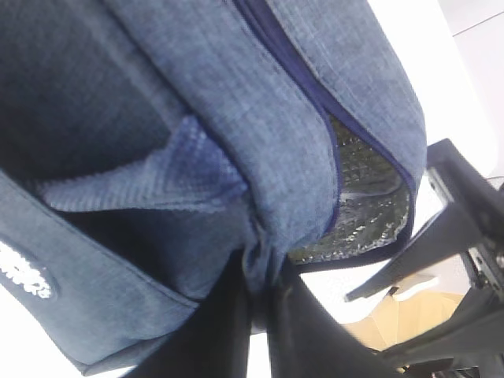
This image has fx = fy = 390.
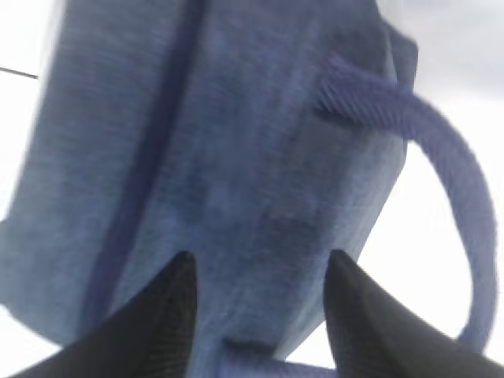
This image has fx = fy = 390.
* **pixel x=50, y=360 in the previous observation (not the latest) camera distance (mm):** 193
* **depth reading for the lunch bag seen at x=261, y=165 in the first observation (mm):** 89
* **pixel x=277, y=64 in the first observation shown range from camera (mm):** 88
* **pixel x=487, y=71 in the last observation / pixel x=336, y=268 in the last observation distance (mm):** 190
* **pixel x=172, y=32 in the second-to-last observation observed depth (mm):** 80
